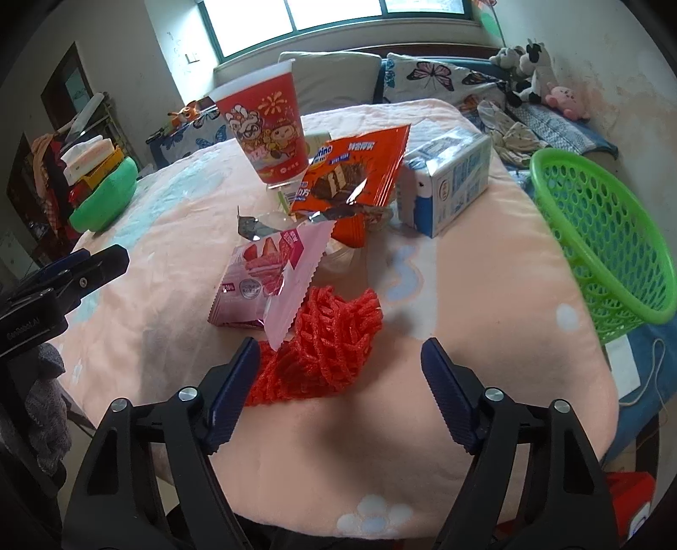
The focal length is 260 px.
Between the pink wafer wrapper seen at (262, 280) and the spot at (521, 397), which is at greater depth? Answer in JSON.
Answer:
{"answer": "pink wafer wrapper seen at (262, 280)"}
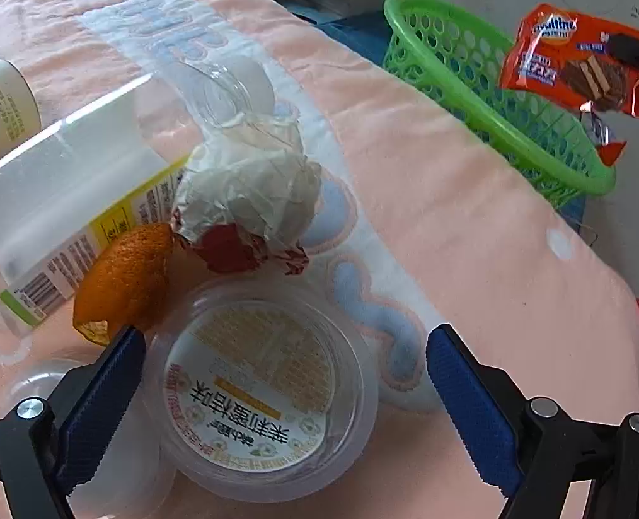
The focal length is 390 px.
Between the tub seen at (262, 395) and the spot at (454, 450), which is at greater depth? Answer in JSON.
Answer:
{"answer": "spot at (454, 450)"}
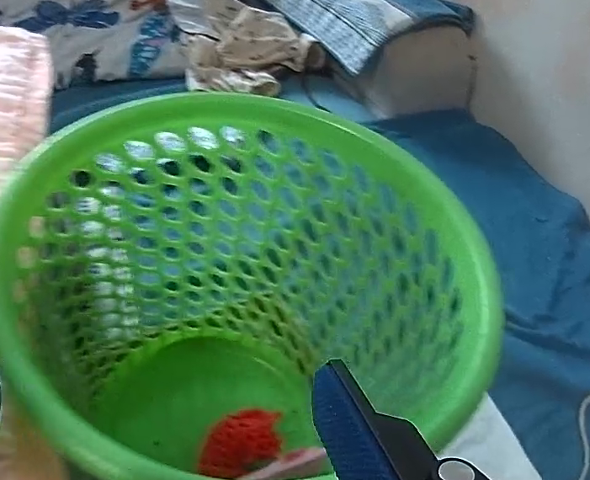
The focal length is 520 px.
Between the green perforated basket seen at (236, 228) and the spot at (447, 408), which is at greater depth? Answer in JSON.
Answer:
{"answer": "green perforated basket seen at (236, 228)"}
